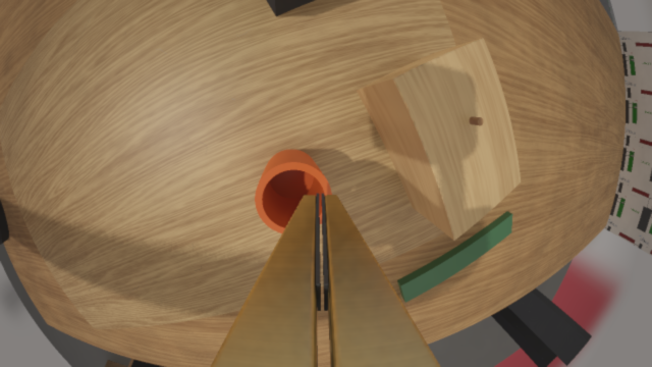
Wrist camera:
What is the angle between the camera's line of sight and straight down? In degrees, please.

19°

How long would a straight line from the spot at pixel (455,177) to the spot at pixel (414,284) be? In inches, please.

5 inches

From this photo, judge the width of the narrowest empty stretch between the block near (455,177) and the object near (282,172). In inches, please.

2 inches

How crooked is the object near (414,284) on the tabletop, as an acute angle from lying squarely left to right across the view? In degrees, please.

22°

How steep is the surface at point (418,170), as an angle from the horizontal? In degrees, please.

90°

